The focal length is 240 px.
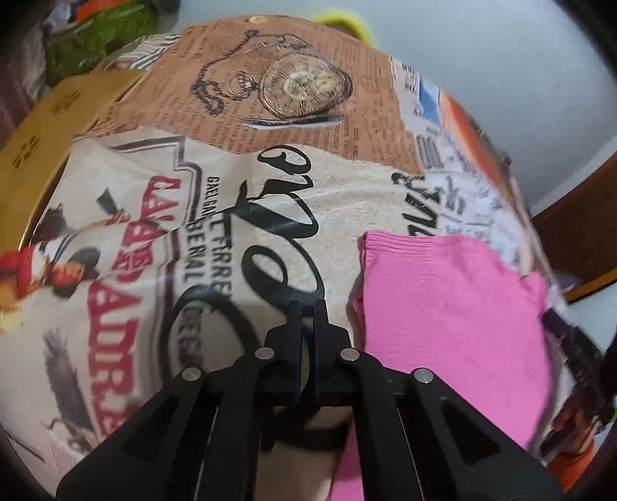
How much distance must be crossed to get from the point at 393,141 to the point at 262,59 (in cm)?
23.1

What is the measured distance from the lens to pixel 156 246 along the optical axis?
5.50 inches

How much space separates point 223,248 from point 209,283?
26 mm

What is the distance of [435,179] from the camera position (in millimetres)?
230

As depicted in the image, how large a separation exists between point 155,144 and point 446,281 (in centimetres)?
28.5

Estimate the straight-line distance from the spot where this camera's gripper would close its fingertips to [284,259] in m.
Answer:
0.038

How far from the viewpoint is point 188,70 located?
232 mm

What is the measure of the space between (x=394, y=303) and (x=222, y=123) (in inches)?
10.17

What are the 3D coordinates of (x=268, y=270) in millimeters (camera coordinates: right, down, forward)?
(-26, 13, 146)

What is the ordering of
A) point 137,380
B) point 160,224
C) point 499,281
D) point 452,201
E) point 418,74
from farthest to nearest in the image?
1. point 418,74
2. point 452,201
3. point 160,224
4. point 499,281
5. point 137,380

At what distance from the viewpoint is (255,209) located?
0.534ft

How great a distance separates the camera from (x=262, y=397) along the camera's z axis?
61 millimetres

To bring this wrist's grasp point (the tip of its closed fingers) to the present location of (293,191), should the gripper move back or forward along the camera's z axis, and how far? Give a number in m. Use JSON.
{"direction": "forward", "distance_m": 0.042}

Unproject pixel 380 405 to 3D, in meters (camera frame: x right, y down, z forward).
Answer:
(0.018, 0.041, 0.051)

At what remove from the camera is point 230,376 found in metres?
0.063

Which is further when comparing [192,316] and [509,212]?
[509,212]

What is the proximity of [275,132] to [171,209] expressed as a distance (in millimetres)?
148

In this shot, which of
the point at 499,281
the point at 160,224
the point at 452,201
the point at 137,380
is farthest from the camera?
the point at 452,201

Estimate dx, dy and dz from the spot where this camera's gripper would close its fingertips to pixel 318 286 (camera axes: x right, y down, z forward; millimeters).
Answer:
(5, -12, 12)

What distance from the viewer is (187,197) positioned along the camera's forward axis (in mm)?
200

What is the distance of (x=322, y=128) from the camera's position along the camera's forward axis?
254mm

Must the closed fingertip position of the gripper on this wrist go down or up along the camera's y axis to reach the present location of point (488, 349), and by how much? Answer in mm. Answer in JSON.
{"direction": "down", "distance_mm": 22}

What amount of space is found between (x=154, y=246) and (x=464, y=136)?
1.673 ft

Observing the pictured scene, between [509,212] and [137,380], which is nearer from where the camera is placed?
[137,380]

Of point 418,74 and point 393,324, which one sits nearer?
point 393,324

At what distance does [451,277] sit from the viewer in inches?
4.68

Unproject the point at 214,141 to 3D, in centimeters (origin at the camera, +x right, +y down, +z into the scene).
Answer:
(-10.5, -11.9, 22.9)
